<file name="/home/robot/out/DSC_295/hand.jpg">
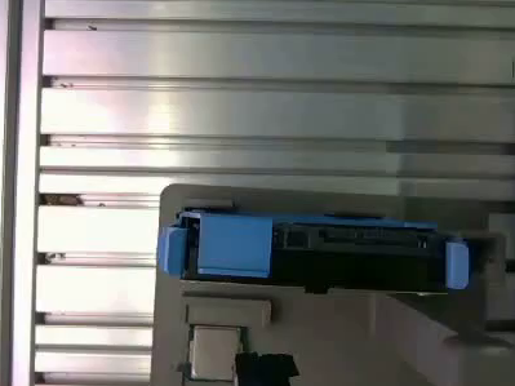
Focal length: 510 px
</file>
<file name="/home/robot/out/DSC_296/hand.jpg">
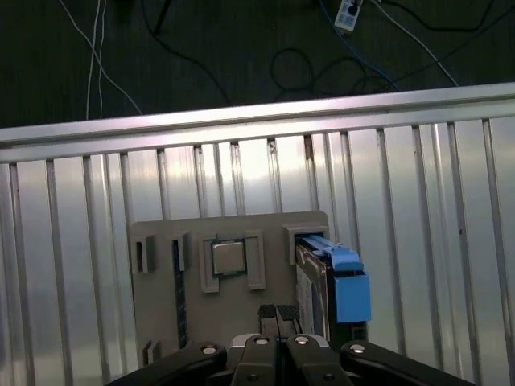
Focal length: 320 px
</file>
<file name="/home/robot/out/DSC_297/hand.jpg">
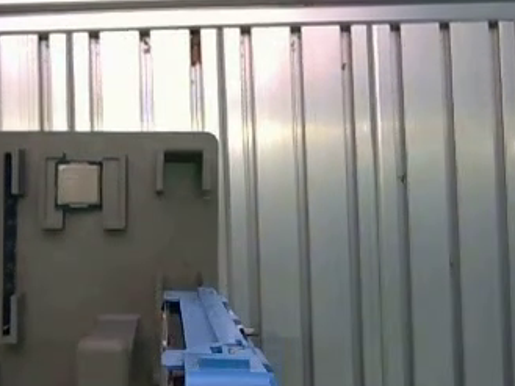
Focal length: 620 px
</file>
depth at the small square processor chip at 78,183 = 45.7 centimeters
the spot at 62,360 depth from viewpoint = 45.9 centimeters
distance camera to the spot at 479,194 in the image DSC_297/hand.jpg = 52.0 centimeters
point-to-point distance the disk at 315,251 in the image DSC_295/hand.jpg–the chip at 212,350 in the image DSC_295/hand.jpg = 16.3 centimeters
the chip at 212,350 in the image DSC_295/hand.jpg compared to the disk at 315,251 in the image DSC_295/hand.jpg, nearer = The disk
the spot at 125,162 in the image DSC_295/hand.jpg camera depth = 34.2 centimeters
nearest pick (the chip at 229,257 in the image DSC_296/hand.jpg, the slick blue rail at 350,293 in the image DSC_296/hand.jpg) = The slick blue rail
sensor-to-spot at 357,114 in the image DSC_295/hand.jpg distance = 35.1 centimeters
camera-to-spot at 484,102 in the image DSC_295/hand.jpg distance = 35.6 centimeters
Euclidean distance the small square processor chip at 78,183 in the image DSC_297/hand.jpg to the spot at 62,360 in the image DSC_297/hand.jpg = 13.6 centimeters
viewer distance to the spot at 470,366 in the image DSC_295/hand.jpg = 20.3 centimeters
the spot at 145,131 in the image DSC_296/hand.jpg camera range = 35.0 centimeters
